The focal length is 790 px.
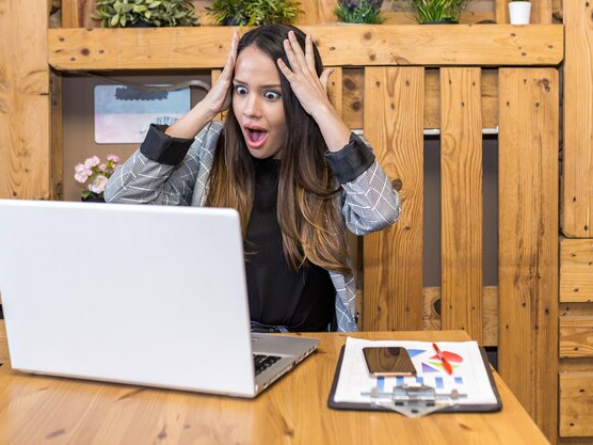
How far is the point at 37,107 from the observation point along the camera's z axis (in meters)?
2.56

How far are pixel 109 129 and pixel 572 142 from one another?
1.58 meters

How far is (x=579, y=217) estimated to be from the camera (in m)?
2.57

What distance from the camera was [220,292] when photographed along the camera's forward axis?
3.58 ft

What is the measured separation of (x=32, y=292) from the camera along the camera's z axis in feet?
3.95

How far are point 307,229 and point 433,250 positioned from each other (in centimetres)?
97

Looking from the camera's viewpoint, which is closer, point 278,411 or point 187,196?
point 278,411

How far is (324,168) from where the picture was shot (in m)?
2.09

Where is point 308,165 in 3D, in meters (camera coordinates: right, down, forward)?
(0.03, -0.15, 2.03)

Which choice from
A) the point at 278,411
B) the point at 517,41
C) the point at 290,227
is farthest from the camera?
the point at 517,41

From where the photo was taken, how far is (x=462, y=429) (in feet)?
3.47

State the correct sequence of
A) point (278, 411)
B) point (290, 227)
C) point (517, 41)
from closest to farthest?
point (278, 411) < point (290, 227) < point (517, 41)

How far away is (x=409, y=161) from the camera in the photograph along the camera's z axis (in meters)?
2.56

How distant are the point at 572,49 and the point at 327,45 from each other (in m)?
0.79

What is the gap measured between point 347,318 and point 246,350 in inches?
39.9

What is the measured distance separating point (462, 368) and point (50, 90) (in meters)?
1.85

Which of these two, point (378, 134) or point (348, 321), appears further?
point (378, 134)

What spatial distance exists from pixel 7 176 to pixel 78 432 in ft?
5.59

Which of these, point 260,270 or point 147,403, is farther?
point 260,270

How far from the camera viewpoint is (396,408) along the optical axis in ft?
3.68

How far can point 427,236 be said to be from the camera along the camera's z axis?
2.83 m

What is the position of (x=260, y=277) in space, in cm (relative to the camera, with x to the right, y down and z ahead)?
(-9, 14, 205)

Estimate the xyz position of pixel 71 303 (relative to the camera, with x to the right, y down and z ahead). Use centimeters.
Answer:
(-34, 12, 118)
